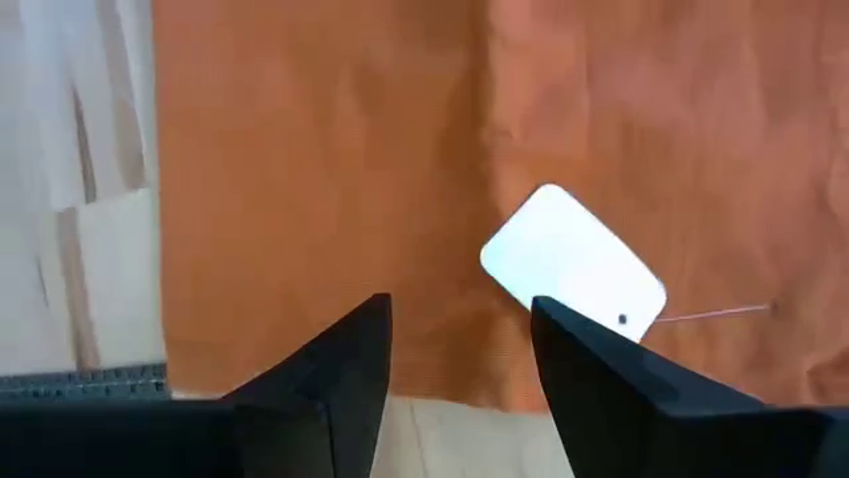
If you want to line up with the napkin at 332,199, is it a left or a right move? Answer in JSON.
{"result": "left"}
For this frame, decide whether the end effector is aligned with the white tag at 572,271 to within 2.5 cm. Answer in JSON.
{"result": false}
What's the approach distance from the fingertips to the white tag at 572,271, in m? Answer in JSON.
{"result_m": 0.027}
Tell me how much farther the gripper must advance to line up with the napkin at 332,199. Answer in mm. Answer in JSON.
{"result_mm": 47}
